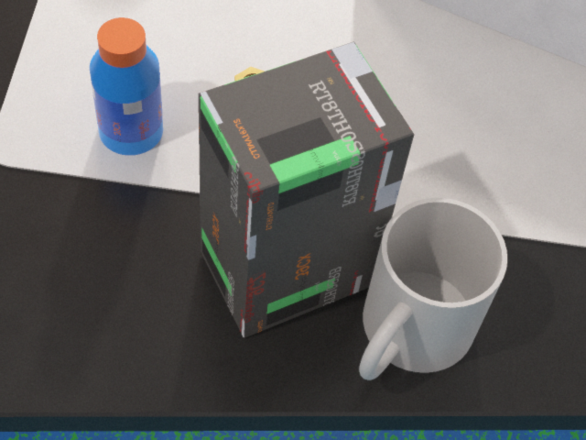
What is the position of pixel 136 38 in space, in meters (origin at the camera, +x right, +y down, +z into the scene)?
(-0.097, -0.113, 0.676)

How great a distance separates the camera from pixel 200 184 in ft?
2.097

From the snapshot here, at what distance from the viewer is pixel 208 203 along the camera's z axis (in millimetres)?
639

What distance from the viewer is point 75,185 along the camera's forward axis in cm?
73.3

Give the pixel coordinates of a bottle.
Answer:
(126, 88)

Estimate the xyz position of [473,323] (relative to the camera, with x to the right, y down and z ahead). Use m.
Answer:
(0.106, 0.060, 0.633)

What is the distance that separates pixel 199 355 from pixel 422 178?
0.665 feet

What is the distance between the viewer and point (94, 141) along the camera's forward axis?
0.751m

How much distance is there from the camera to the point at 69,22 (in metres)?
0.807

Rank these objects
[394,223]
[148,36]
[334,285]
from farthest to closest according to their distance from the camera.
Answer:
[148,36] > [334,285] > [394,223]

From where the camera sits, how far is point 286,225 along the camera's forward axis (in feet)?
1.909

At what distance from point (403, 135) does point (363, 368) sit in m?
0.143

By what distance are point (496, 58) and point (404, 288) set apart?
10.96 inches

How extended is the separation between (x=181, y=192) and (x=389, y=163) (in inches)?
7.98

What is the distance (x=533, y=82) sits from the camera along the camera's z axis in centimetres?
80.5

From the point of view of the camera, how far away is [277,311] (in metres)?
0.669

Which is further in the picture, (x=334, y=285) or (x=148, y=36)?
(x=148, y=36)

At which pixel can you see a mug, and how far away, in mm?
(435, 269), 704 mm

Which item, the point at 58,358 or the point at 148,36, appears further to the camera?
the point at 148,36
